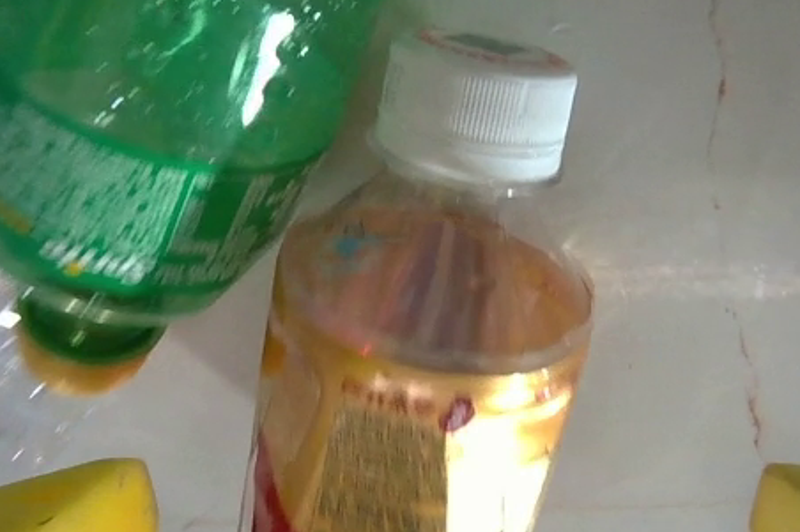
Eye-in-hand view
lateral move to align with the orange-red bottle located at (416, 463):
0.6 cm to the left
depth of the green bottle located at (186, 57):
9.2 cm
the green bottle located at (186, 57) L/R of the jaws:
Left
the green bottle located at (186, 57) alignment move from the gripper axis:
3.6 cm to the left, 5.4 cm up
